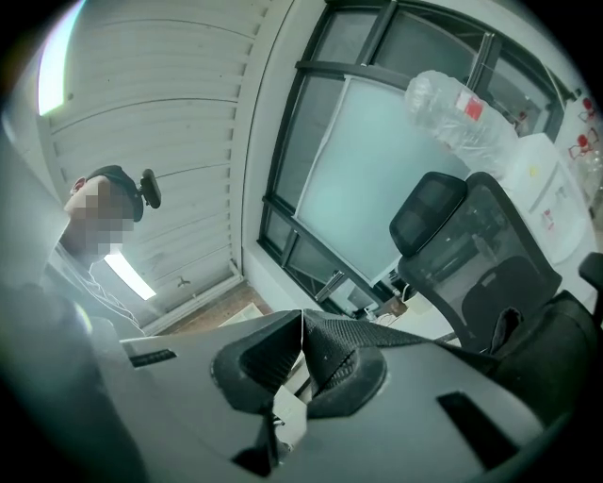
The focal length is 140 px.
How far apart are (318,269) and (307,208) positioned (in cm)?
95.8

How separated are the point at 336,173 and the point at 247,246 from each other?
198.1cm

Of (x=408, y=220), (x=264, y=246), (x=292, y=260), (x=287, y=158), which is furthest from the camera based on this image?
(x=264, y=246)

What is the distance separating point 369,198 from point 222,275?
10.370 feet

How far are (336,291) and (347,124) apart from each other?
2.039 m

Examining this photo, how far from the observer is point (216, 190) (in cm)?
168.2

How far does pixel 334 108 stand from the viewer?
1.013 metres

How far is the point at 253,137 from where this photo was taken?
4.271 ft

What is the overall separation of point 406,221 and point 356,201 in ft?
2.728

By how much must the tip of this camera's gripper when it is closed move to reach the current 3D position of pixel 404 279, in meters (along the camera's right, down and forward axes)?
(0.453, 0.114, 0.427)

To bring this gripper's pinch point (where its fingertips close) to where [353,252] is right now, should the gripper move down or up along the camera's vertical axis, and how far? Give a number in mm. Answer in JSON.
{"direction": "down", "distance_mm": 67}

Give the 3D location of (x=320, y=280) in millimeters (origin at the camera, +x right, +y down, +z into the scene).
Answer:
(309, 646, 2284)

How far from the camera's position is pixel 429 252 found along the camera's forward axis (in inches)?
17.89

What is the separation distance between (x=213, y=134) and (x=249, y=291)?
2.935 m

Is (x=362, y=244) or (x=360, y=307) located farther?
(x=360, y=307)

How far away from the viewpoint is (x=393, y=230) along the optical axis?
0.539 meters

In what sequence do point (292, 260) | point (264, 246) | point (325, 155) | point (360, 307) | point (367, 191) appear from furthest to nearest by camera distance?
point (264, 246), point (292, 260), point (360, 307), point (325, 155), point (367, 191)

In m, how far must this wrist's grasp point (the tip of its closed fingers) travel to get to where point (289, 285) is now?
2.254

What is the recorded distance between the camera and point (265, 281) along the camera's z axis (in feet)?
8.173

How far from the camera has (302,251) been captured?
6.880 feet

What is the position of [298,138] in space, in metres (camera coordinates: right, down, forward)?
(-0.044, -1.207, 1.466)

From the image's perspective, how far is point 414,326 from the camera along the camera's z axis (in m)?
0.937

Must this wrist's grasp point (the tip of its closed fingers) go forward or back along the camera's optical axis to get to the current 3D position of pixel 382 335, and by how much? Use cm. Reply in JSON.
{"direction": "back", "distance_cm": 4.3}

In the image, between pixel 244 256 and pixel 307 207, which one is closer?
pixel 307 207

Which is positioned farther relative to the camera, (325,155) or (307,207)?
(307,207)

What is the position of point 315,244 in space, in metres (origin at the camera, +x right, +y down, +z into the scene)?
(0.156, 0.042, 1.676)

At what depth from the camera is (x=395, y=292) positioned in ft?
4.756
